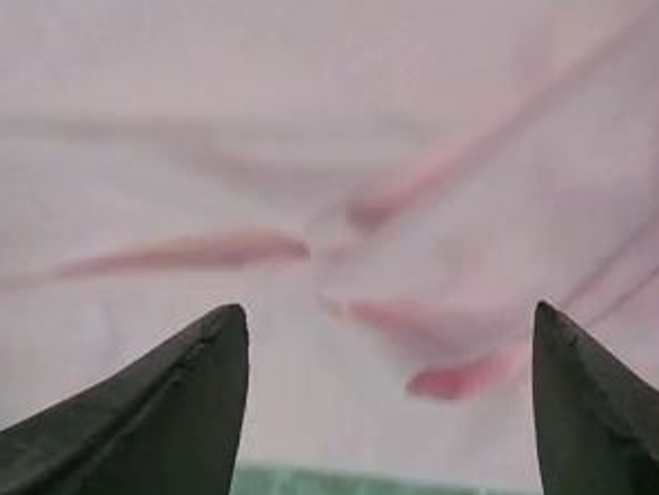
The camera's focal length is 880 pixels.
Q1. What's the as-the-crow-flies distance from pixel column 23, row 27 to the creased t-shirt at column 356, row 23? Measure in centimeters. Format: JSON
A1. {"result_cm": 14.4}

Q2. Compute the depth difference, pixel column 56, row 243 minus the creased t-shirt at column 356, row 23. Measure in centimeters. Format: JSON
A2. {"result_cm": 10.9}

Q3. How far away from the viewer does pixel column 411, row 229 sit? Measure in centimeters. Format: JSON
A3. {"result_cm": 26.0}

Q4. How much distance separates the camera from pixel column 129, row 413? Measure in centimeters. Format: JSON
A4. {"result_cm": 9.9}

